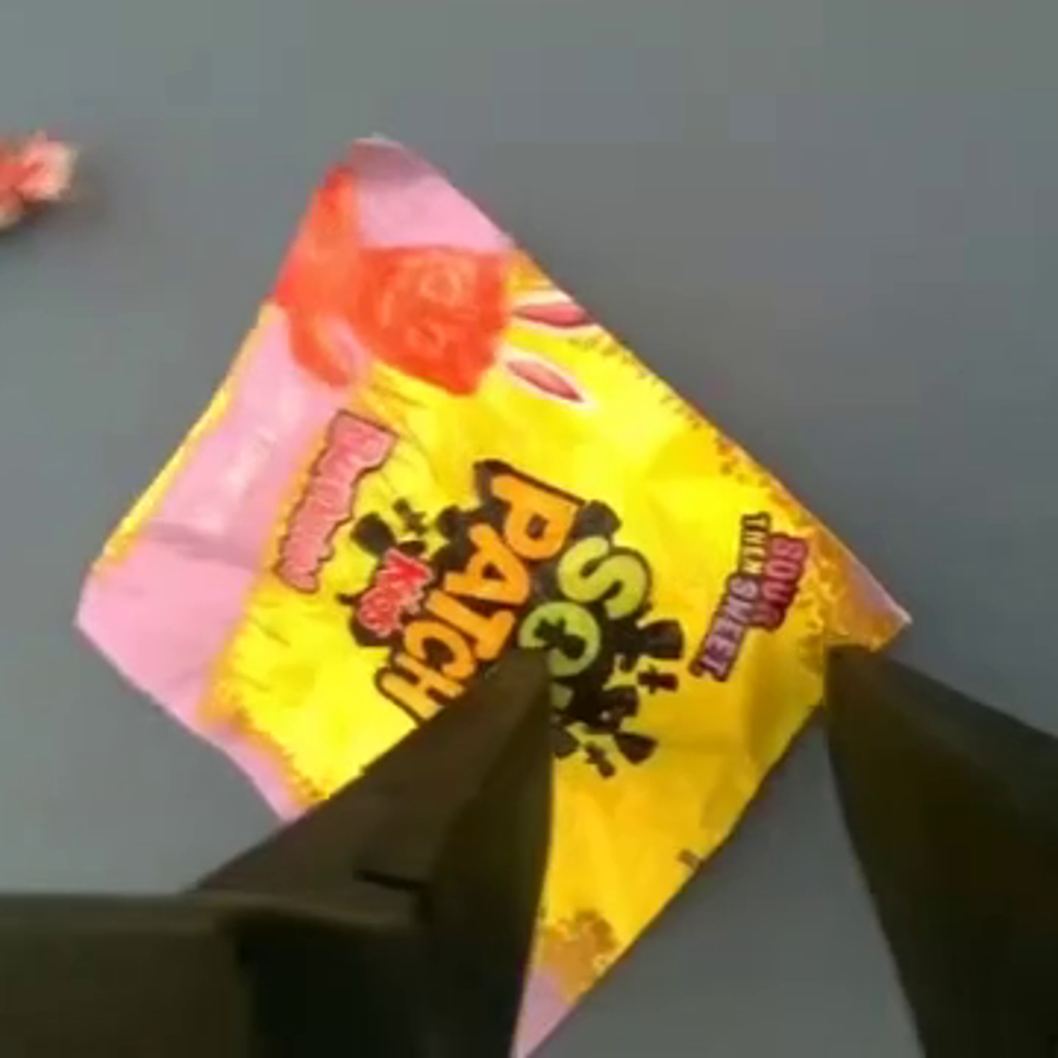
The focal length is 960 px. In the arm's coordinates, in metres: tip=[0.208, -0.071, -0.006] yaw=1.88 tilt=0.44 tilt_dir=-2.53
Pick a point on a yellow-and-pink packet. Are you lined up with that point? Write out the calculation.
Yellow-and-pink packet: pixel (504, 559)
Going straight down, the gripper lands at: (682, 705)
Offset right in the picture ≈ -0.020 m
Offset up in the picture ≈ 0.017 m
Picture right, in the arm's axes = (cos(yaw), sin(yaw)) = (cos(1.88), sin(1.88)) = (-0.304, 0.953)
Picture up, in the arm's axes = (-sin(yaw), cos(yaw)) = (-0.953, -0.304)
Move = offset right × picture right + offset up × picture up = -0.020 × (-0.304, 0.953) + 0.017 × (-0.953, -0.304) = (-0.010, -0.024) m
Target = tip + move = (0.208, -0.071) + (-0.010, -0.024) = (0.198, -0.095) m
Distance to move = √((-0.010)² + (-0.024)²) = 0.026 m
Lined up (within 0.02 m)? 0.026 ≥ 0.02, so no
